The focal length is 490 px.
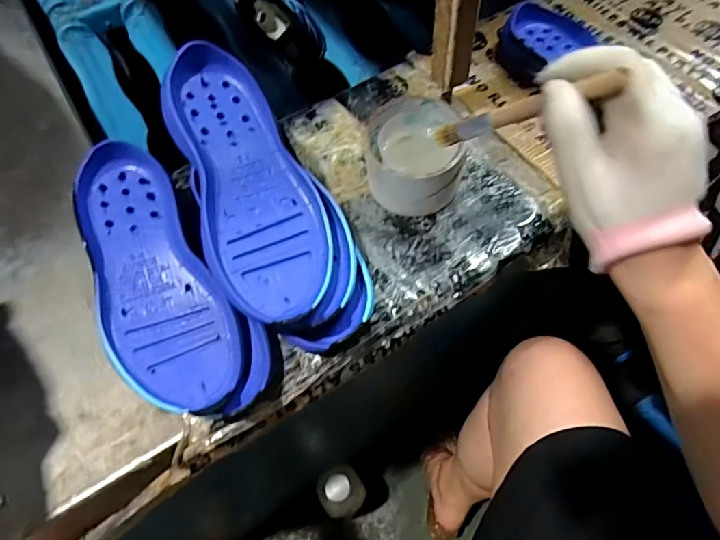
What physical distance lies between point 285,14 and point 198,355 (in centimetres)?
42.3

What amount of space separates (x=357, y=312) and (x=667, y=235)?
196 millimetres

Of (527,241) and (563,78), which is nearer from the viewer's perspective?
(563,78)

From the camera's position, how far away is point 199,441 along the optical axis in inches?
13.63

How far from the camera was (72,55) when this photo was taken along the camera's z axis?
604 millimetres

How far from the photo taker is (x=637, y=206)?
0.24 meters

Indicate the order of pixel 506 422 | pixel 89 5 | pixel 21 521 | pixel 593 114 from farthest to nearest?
pixel 89 5, pixel 506 422, pixel 21 521, pixel 593 114

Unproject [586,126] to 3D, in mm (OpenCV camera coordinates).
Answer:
(112, -71, 245)

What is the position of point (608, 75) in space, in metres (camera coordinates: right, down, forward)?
(0.118, -0.092, 0.234)

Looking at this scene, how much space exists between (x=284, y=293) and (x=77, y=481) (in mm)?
193

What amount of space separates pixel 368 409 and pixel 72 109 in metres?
0.64

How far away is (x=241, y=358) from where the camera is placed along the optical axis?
1.109 feet

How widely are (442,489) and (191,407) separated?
0.60m

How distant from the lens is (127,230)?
1.177 feet

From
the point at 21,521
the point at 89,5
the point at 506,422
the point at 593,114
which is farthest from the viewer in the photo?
the point at 89,5

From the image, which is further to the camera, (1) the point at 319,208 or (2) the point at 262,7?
(2) the point at 262,7

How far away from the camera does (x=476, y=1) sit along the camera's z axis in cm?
36.0

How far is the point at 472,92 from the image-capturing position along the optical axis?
48.0cm

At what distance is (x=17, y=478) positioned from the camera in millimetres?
345

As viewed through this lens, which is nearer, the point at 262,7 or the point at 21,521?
the point at 21,521

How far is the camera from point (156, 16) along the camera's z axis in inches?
24.81

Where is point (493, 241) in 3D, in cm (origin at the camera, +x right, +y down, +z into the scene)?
(10.7, -2.3, 39.8)

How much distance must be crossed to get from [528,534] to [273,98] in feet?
1.69
